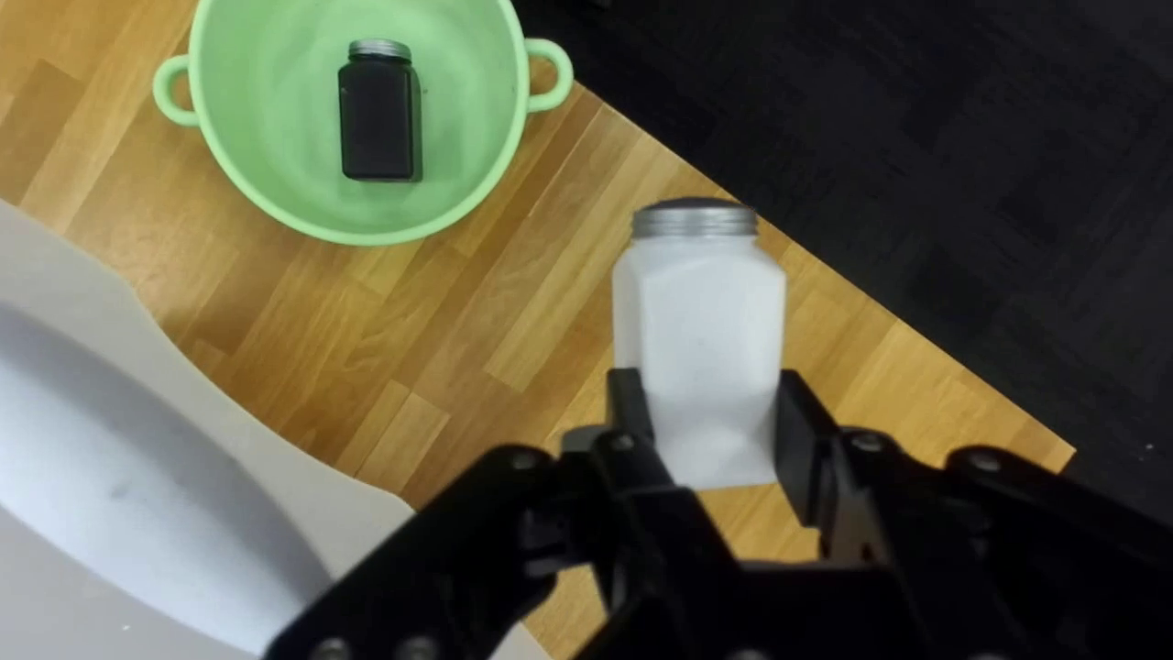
Question: Suppose the picture is spun 180°: on which side of the white seasoning bottle at [699, 312] does the black jar land, left or right?
Answer: right

Question: If this photo were printed as a transparency, would the black jar appear on the left or right when viewed face-down?
Answer: right

Question: Looking from the bottom of the picture upward, is the black jar seen earlier than the white seasoning bottle at [699, 312]?
Answer: no

